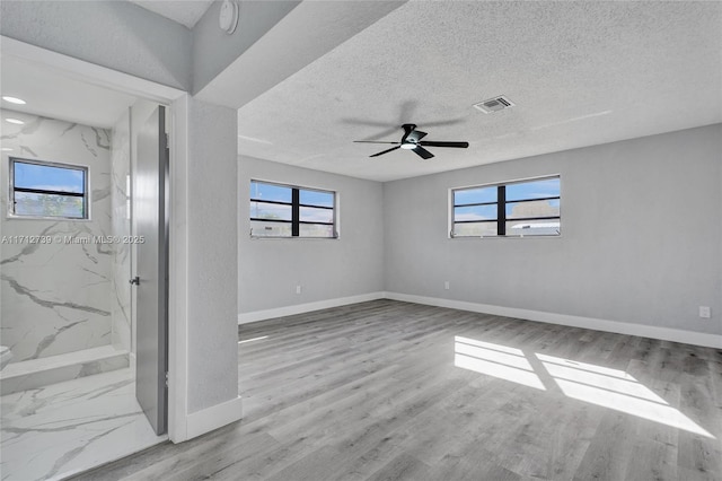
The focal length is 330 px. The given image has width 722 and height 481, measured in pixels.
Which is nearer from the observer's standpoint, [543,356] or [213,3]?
[213,3]

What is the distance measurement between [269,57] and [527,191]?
495 cm

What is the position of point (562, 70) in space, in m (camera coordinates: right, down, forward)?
(1.60, -1.35, 2.63)

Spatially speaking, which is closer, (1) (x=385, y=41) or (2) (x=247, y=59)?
(2) (x=247, y=59)

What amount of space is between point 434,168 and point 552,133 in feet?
7.09

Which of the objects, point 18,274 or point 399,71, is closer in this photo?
point 399,71

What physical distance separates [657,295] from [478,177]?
2.94 m

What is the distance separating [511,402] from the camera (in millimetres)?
2557

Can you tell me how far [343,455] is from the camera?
189cm

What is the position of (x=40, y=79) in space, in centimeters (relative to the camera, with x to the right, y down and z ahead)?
(-250, -125, 258)

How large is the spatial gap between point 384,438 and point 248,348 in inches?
88.9

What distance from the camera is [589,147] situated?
185 inches

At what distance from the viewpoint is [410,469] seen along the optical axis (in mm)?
1784

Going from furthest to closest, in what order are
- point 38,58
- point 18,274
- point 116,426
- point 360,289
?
point 360,289 > point 18,274 > point 116,426 > point 38,58

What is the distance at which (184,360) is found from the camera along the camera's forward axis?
202 centimetres

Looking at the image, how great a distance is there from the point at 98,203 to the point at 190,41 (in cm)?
258

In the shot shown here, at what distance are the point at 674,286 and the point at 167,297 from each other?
545cm

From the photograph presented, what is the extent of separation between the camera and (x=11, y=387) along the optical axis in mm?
2695

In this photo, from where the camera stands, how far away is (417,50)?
2.35 meters

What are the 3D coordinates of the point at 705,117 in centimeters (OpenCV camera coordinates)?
(379, -135, 365)

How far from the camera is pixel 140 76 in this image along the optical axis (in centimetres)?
186

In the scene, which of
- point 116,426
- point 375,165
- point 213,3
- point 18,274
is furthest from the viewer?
point 375,165

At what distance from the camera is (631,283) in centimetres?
436
